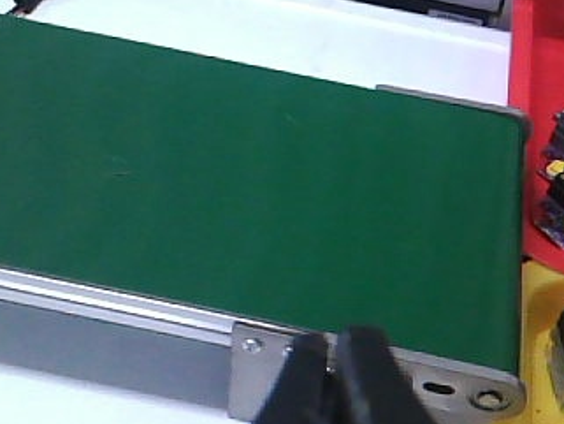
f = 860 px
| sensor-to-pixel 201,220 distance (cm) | 36.4 |
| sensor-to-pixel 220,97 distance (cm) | 41.5 |
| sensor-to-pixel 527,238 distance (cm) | 42.0 |
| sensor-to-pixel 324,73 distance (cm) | 54.7 |
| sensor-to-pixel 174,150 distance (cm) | 39.0 |
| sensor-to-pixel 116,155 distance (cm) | 38.5 |
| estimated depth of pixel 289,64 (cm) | 55.2 |
